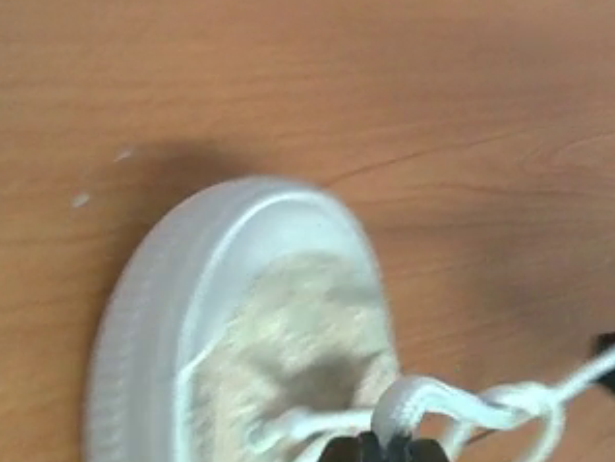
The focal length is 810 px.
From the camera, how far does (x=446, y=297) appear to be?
37.4cm

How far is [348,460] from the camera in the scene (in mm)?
86

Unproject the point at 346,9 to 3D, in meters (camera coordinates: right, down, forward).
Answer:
(0.019, -0.107, 0.389)

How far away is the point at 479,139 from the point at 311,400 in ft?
0.681

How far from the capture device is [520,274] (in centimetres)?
41.4

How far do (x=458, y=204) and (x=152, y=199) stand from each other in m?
0.167

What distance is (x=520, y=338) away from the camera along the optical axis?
0.399 meters

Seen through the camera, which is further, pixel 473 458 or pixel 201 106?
pixel 473 458

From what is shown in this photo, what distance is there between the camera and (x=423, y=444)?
0.292 feet

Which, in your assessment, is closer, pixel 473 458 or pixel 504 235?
pixel 473 458

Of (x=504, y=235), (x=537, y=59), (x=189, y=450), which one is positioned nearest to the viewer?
(x=189, y=450)

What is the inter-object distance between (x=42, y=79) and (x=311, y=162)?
0.377 feet

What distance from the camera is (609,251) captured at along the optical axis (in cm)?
47.4

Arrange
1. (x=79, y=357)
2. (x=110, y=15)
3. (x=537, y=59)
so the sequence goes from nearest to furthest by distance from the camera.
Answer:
(x=79, y=357)
(x=110, y=15)
(x=537, y=59)

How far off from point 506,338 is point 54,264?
0.221 metres

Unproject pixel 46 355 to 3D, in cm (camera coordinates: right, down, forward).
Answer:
(-7.9, 3.8, 25.7)

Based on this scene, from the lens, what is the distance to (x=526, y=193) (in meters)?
0.437

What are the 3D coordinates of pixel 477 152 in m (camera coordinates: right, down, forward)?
(0.090, -0.041, 0.421)

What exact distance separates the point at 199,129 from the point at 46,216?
71 mm

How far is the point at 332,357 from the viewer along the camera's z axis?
0.272 metres

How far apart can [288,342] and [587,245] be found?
0.261 metres

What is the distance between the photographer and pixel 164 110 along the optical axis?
12.16 inches

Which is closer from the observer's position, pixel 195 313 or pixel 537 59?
pixel 195 313
